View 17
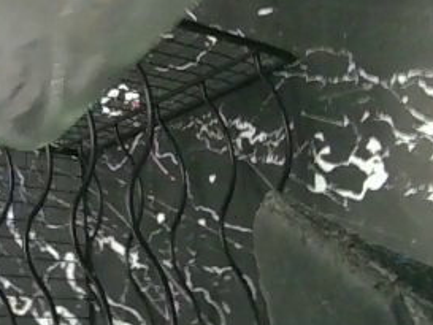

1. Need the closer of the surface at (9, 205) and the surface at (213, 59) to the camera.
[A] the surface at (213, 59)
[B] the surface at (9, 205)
A
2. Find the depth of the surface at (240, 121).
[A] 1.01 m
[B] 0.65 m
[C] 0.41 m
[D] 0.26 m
C
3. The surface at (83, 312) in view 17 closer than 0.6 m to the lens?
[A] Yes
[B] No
A
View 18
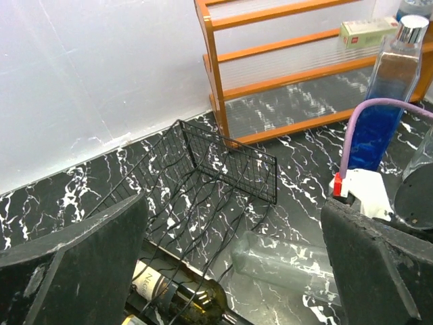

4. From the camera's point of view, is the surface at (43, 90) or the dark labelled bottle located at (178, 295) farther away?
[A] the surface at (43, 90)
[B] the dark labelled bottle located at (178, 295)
A
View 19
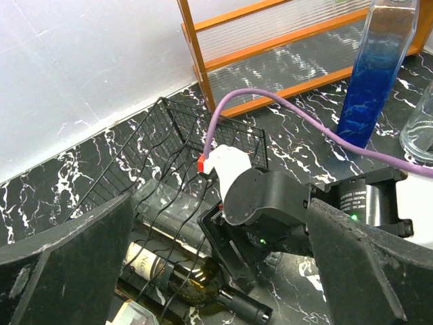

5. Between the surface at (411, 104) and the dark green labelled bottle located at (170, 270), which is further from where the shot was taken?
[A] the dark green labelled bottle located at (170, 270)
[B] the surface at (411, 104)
B
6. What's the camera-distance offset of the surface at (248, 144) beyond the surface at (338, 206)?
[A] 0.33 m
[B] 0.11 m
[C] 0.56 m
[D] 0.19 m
A
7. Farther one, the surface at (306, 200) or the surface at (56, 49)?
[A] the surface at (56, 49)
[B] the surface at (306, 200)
A
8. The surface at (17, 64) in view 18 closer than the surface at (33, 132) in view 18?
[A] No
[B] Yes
B
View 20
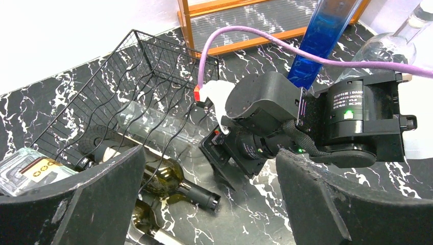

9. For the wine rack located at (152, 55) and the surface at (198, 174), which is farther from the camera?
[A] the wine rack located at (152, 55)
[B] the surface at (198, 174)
A
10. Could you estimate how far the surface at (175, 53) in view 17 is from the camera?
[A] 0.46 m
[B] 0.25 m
A
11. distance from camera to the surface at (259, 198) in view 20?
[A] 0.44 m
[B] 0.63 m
A
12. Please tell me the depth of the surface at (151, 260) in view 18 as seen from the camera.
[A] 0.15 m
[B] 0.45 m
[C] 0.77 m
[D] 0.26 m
B
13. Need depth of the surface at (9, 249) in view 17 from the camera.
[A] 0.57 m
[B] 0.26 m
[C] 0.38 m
A
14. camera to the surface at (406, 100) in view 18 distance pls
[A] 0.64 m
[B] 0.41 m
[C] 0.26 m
B
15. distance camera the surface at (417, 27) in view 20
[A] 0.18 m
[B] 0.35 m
B
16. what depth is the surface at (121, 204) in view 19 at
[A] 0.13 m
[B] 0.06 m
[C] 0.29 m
A
